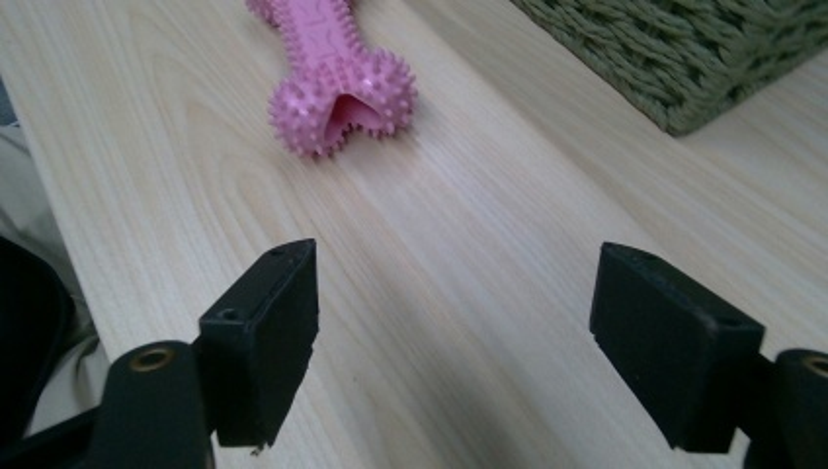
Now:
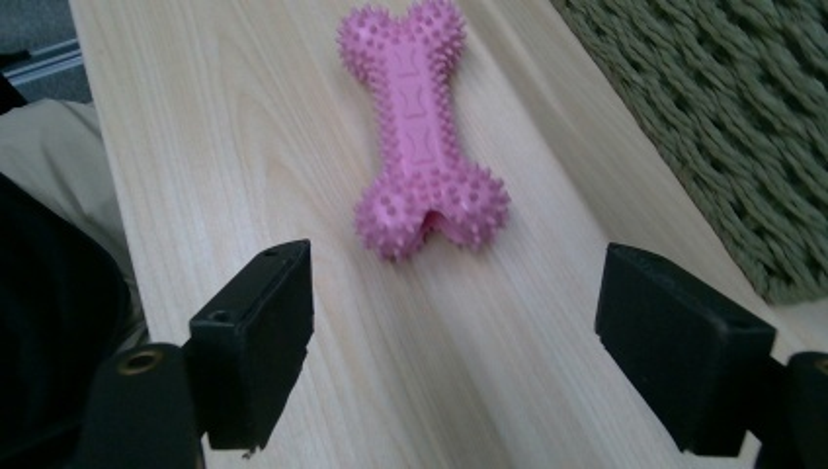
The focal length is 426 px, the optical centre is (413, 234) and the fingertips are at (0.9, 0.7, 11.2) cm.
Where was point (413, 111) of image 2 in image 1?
[314, 19]
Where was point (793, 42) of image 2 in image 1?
out of view
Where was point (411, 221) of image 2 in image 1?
[321, 103]
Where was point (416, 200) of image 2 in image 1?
[324, 84]
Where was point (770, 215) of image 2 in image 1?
[648, 43]
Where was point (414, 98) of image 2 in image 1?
[314, 9]
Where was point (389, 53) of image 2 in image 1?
out of view
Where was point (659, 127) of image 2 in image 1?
[545, 9]
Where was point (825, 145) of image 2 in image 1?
out of view
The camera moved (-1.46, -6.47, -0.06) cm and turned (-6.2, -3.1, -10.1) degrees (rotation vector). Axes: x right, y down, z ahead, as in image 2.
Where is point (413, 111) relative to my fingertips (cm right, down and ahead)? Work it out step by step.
In image 1: (314, 19)
Lens distortion: small
Without the rotation = (314, 19) rotated by (6.2, 3.1, 10.1) degrees = (378, -53)
Disparity in y = -53 - 111 = -164 px
Pixels from centre = -53 - 234 = -287 px
Depth = (focal length * move down - pixels from centre * move ahead) / disparity = (426 * (-6.47) - (-287) * (-0.06)) / (-164) = (-2756.22 - 17.22) / (-164) = -2773.44 / (-164) = 16.9 cm
Right of the camera = (x - centre x) * depth / focal length = (413 - 413) * 16.9 / 426 = 0.0 cm
Down from the camera = (y - centre y) * depth / focal length = (111 - 234) * 16.9 / 426 = -4.9 cm
Offset = (right, down, depth) - fingertips = (0.0, -4.9, 16.9) - (0.9, 0.7, 11.2) = (-0.9, -5.6, 5.7) cm
Is that point where the fingertips would close? no
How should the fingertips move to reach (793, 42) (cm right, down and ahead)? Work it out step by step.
In image 1: out of view, so can't triangulate
Depth by eye ~ 12.2 cm
Right of the camera = (x - centre x) * depth / focal length = (793 - 413) * 12.2 / 426 = 10.9 cm
Down from the camera = (y - centre y) * depth / focal length = (42 - 234) * 12.2 / 426 = -5.5 cm
Offset = (right, down, depth) - fingertips = (10.9, -5.5, 12.2) - (0.9, 0.7, 11.2) = (10.0, -6.2, 1.0) cm
Is that point where the fingertips would close? no
